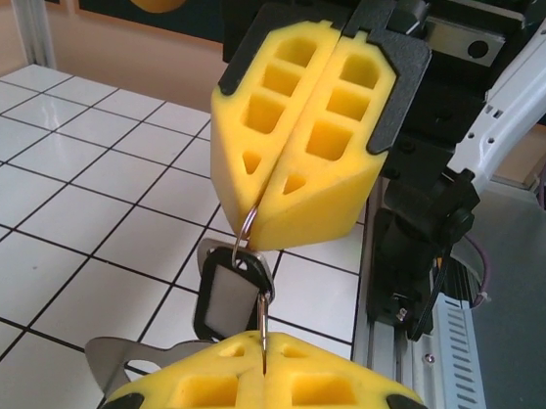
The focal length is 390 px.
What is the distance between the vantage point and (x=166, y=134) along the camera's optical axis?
64.3 centimetres

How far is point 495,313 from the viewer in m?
0.465

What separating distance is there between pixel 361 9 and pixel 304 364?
102mm

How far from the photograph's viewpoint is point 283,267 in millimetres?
460

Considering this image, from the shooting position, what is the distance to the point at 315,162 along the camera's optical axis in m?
0.099

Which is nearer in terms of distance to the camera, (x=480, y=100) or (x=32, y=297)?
(x=480, y=100)

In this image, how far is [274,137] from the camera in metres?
0.101

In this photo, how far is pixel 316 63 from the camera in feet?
0.361

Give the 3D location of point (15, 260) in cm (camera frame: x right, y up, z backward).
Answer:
(-27.6, -6.0, -39.7)

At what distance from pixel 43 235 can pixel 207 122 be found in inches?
14.08

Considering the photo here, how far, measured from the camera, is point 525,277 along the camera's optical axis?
525mm

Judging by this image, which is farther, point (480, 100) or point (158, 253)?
point (158, 253)

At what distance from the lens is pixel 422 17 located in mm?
119

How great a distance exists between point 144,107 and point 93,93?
0.340 feet

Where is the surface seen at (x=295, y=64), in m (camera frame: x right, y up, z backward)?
(0.007, 0.042, -0.118)

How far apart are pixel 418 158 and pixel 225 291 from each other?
3.78 inches

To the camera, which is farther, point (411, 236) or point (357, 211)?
point (411, 236)
